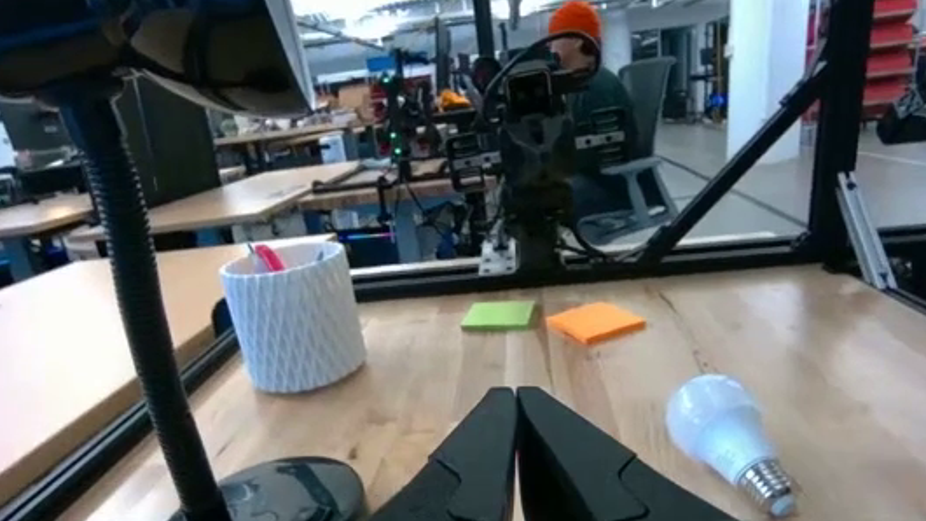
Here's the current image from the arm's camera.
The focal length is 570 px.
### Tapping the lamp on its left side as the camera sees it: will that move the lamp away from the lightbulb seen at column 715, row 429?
no

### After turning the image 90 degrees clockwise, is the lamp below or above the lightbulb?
above

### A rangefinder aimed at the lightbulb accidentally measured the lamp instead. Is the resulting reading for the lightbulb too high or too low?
too low

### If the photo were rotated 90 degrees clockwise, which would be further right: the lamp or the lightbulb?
the lamp

